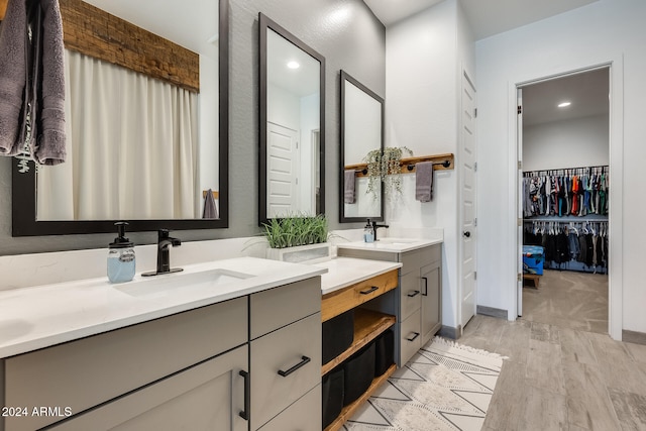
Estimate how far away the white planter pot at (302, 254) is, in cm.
166.7
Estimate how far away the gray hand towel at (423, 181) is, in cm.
252.9
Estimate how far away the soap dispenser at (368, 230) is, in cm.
232.2
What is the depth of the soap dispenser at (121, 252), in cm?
95.6
